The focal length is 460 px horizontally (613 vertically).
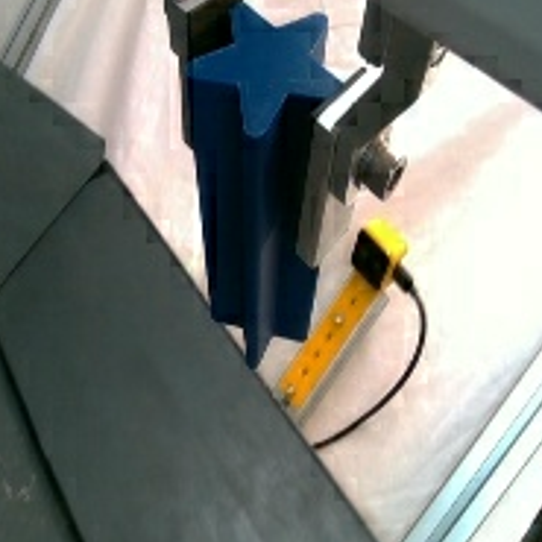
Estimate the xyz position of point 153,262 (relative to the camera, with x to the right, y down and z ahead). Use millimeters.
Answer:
(-138, -8, 531)

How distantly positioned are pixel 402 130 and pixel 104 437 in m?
0.437

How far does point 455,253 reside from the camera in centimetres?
53.2

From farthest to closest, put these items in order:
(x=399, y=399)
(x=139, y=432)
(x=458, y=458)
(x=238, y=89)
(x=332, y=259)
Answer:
(x=332, y=259)
(x=399, y=399)
(x=458, y=458)
(x=139, y=432)
(x=238, y=89)

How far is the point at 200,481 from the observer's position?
1.326 feet

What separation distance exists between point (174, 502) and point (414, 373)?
280 mm

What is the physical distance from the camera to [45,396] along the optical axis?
0.419 meters

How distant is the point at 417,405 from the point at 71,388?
1.180 feet

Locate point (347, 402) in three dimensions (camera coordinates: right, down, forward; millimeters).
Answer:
(87, 114, 538)

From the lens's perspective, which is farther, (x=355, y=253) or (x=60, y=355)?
(x=355, y=253)

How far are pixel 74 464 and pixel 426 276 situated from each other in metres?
0.397

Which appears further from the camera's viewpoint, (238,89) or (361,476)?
(361,476)

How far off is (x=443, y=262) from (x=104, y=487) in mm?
398

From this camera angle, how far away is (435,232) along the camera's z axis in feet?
1.786

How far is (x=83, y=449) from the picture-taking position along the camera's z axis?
1.309 ft

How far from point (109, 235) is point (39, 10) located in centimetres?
53.7

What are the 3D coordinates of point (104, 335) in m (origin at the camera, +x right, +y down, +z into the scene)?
(-0.174, 0.051, 0.466)

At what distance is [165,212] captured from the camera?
2.113 ft

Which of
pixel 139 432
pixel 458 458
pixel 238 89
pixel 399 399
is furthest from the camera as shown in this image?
pixel 399 399

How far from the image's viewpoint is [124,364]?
1.484 ft

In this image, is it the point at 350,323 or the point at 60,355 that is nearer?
the point at 60,355

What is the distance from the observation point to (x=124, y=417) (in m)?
0.422

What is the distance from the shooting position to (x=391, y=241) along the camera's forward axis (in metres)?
0.479
